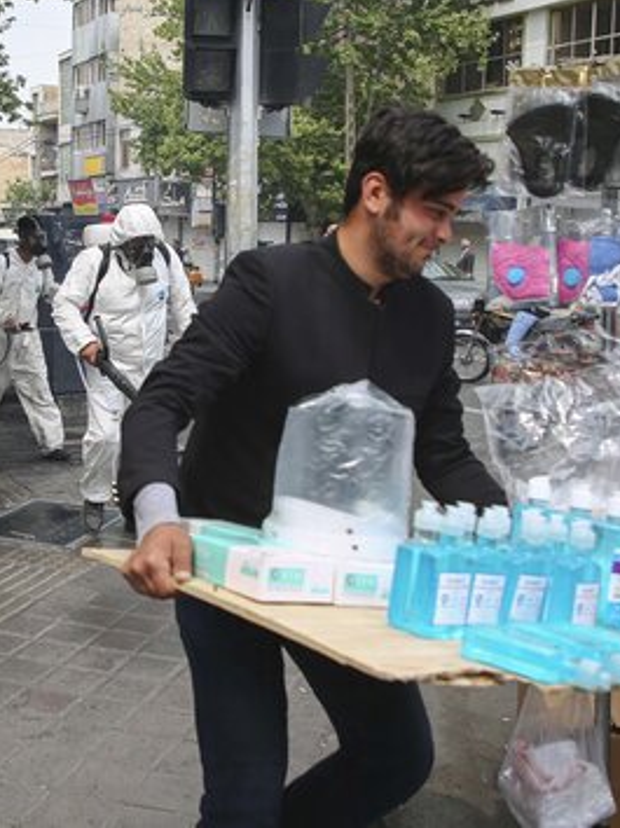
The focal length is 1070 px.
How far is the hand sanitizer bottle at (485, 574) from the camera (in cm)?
191.2
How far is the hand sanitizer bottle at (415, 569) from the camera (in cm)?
191.3
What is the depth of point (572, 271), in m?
3.955
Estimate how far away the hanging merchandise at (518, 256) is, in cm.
406.2
